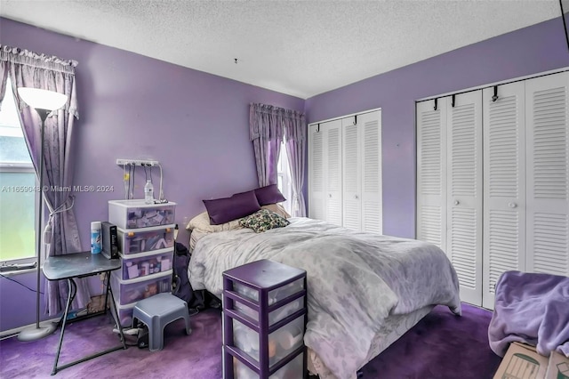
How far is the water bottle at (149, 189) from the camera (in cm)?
260.0
